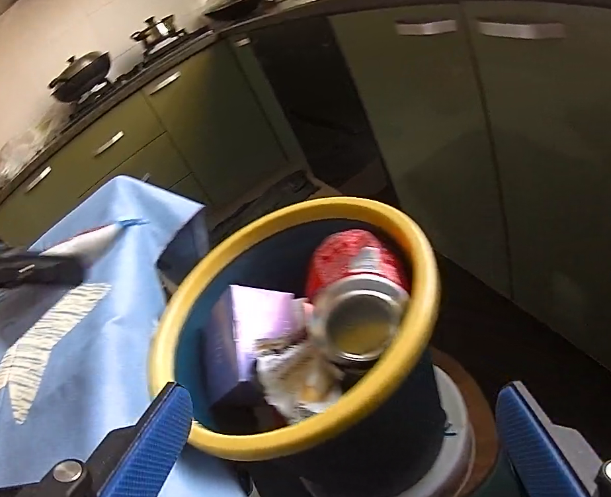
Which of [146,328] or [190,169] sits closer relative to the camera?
[146,328]

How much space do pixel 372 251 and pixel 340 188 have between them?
1.20 m

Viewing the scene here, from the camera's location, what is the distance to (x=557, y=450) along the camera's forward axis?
2.69 inches

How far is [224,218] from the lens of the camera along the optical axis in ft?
5.98

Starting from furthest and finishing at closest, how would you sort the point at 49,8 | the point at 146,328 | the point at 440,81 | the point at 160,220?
the point at 49,8 → the point at 440,81 → the point at 160,220 → the point at 146,328

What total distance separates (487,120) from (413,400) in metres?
0.47

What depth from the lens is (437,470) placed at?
362 millimetres

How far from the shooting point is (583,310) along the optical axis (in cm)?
60.2

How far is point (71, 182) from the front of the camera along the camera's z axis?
147.8cm

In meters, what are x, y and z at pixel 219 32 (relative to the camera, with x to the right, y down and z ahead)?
(-0.359, -0.864, 1.452)

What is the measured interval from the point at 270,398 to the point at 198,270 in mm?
154

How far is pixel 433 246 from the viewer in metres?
1.06

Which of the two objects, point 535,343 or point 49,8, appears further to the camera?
point 49,8

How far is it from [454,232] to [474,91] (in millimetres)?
415

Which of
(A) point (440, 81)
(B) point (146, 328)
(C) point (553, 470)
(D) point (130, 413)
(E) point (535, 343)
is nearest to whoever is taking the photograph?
(C) point (553, 470)

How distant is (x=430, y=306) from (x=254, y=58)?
4.440 feet

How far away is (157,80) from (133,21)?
2.002 ft

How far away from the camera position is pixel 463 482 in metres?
0.40

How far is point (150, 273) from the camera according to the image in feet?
1.27

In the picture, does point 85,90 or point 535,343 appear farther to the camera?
point 85,90

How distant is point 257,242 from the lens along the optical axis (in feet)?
1.25

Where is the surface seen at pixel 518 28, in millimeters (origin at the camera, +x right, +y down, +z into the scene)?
(245, -269, 388)

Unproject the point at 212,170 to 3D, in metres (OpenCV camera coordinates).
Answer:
(-0.403, -0.338, 1.717)
